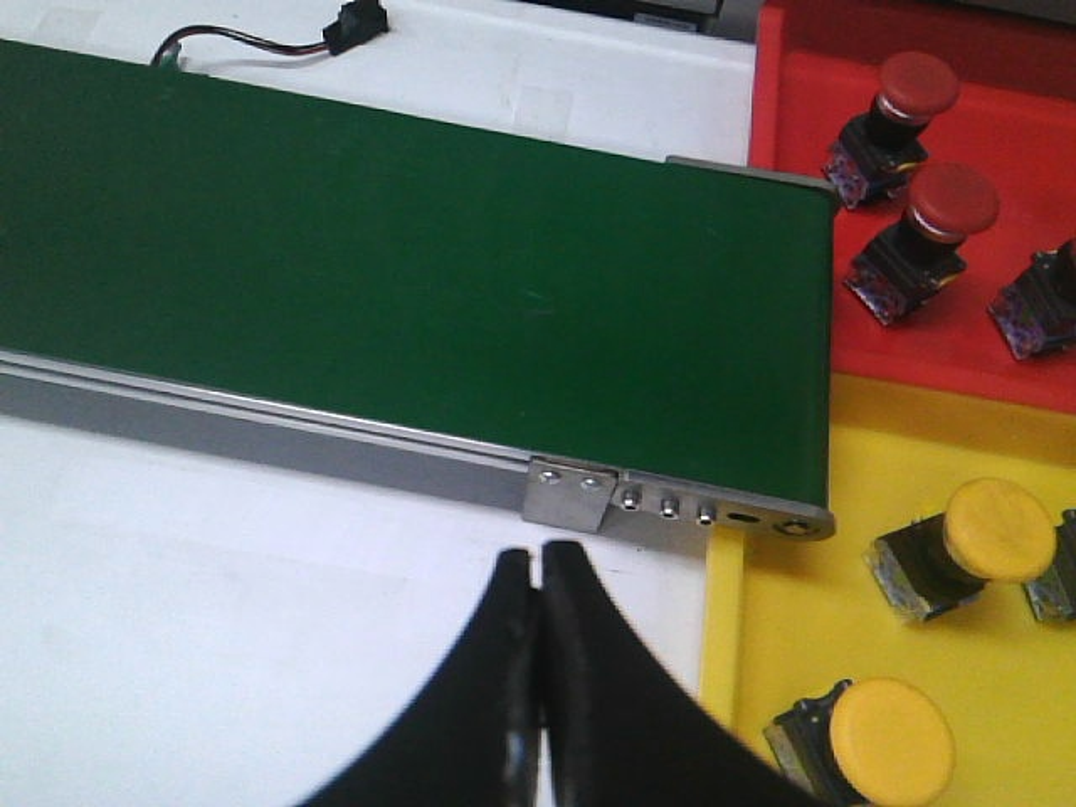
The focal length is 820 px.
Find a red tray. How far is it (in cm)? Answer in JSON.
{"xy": [1011, 126], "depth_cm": 48.4}
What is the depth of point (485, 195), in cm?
35.7
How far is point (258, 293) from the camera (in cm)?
32.8
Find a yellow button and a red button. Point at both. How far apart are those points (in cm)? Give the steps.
Yellow button: at (891, 738), depth ≈ 25.6 cm
Red button: at (920, 84), depth ≈ 38.8 cm
Gap in the image plane ≈ 25.9 cm
Depth gap = 38.8 - 25.6 = 13.2 cm
Total distance = √(gap in the image plane² + depth gap²) = √(25.9² + 13.2²) = 29.1 cm
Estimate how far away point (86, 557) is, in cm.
34.7
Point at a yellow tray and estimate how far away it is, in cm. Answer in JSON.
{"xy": [801, 621], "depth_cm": 34.6}
